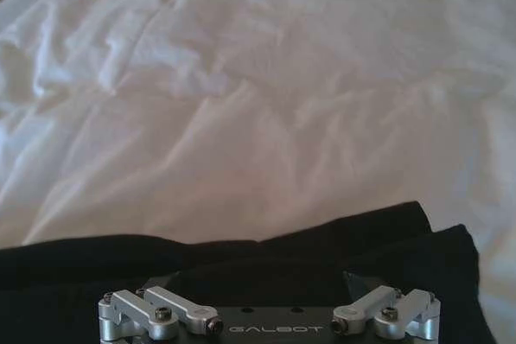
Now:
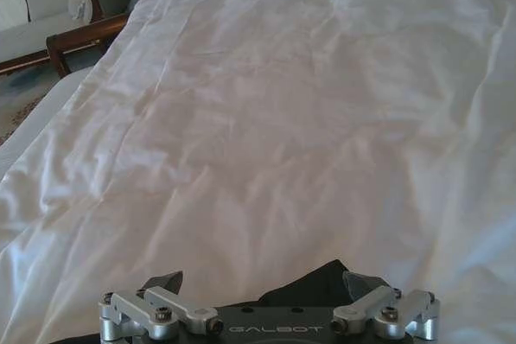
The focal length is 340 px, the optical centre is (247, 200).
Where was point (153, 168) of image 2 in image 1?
[179, 70]
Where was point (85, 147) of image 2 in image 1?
[94, 29]
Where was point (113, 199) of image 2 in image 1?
[128, 95]
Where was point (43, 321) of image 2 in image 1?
[32, 223]
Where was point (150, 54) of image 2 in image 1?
out of view
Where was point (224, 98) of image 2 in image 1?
[272, 4]
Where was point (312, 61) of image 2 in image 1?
out of view
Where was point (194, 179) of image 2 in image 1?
[229, 91]
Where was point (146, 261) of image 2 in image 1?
[166, 175]
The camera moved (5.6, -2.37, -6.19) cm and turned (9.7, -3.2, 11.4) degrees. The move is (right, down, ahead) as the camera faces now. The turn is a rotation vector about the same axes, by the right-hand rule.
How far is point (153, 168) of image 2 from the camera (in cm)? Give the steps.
Same point in image 1: (179, 70)
Lens distortion: small
Corrected for the turn = (179, 70) rotated by (-9.7, 3.2, -11.4) degrees = (184, 146)
Disparity in x = 184 - 153 = 31 px
Pixels from centre = 184 - 247 = -63 px
Depth = (focal length × move right - pixels from centre × move ahead) / disparity = (340 × 5.6 - (-63) × (-6.19)) / 31 = (1904 - 389.97) / 31 = 1514.03 / 31 = 48.8 cm
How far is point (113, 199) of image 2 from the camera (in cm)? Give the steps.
Same point in image 1: (128, 95)
Lens distortion: small
Corrected for the turn = (128, 95) rotated by (-9.7, 3.2, -11.4) degrees = (140, 179)
Disparity in x = 140 - 113 = 27 px
Pixels from centre = 140 - 247 = -107 px
Depth = (focal length × move right - pixels from centre × move ahead) / disparity = (340 × 5.6 - (-107) × (-6.19)) / 27 = (1904 - 662.33) / 27 = 1241.67 / 27 = 46.0 cm
